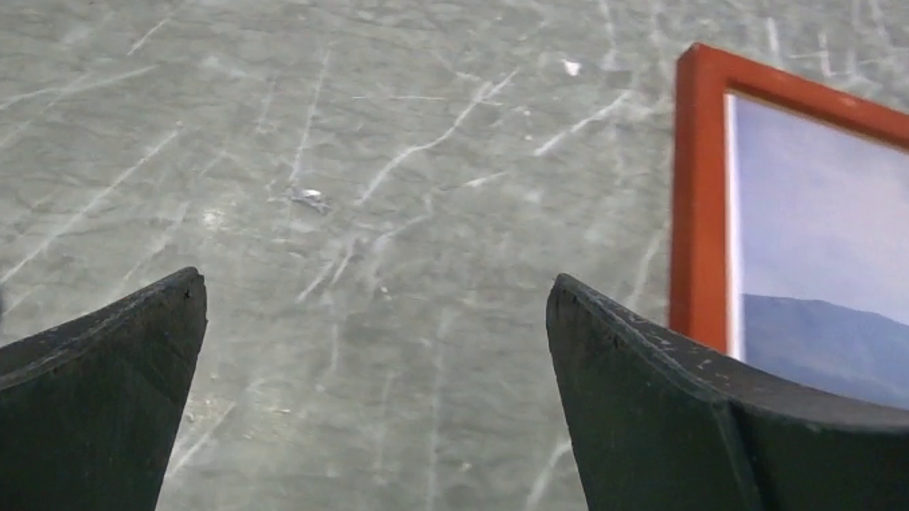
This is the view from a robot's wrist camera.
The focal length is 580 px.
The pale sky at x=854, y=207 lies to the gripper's right.
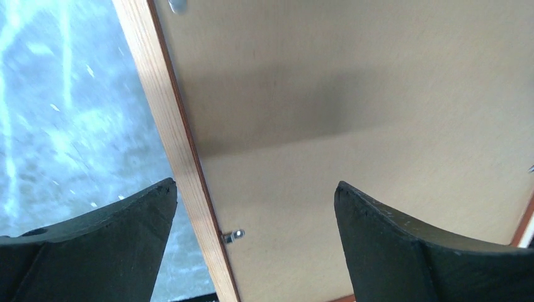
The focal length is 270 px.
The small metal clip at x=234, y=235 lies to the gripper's left.
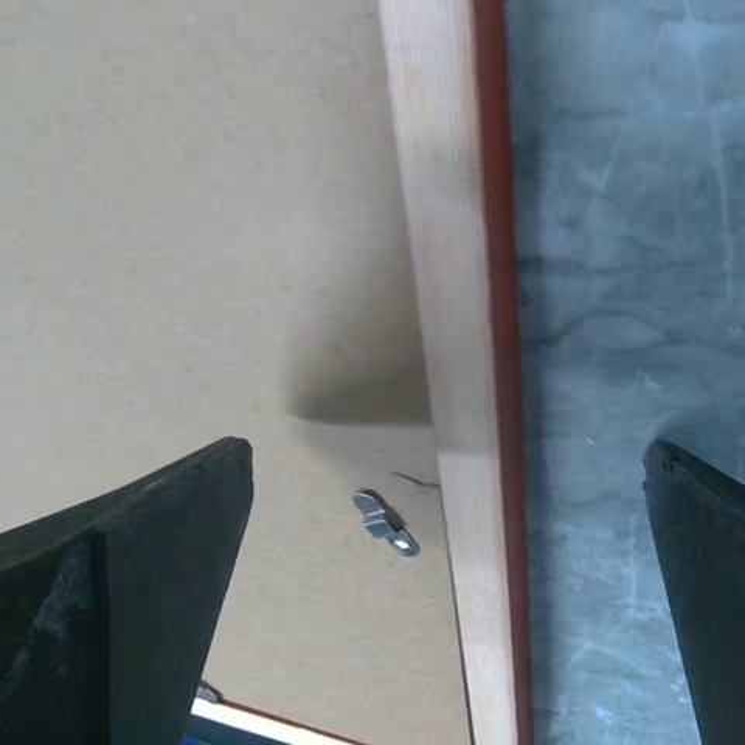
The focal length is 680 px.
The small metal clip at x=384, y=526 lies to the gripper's left.
